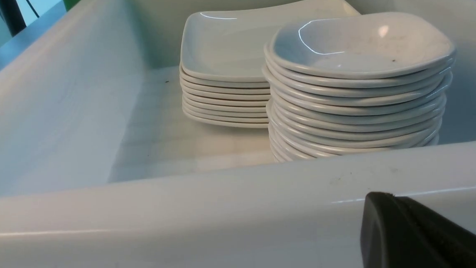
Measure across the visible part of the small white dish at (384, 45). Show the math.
Physical size ≈ 12.3 cm
Edge pixels: (270, 56), (448, 38)
Size in pixels = √((448 - 270)² + (56 - 38)²) = 179 px
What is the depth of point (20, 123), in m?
0.27
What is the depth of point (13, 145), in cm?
25.5
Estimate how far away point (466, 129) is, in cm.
32.8
